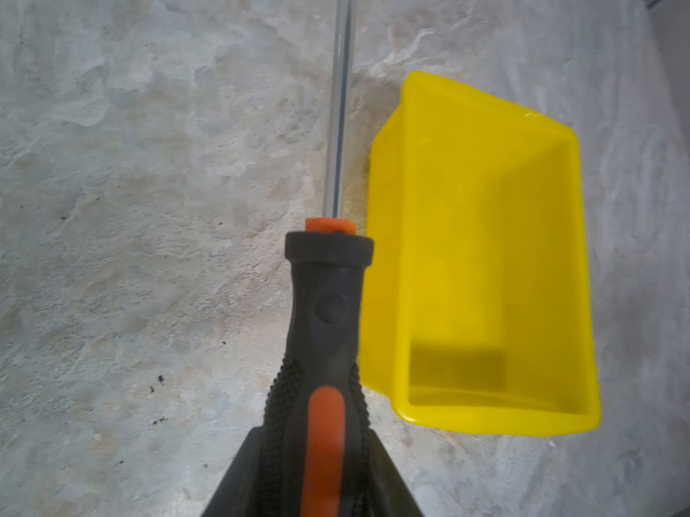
camera proximity the screwdriver at pixel 325,304 vs the spot at pixel 91,411 ... The screwdriver at pixel 325,304.
additional distance the spot at pixel 548,192 beyond the spot at pixel 67,76 ... 9.2cm.
camera range to the spot at pixel 241,421 ... 20.7cm.
the spot at pixel 419,20 camera range ... 35.8cm.
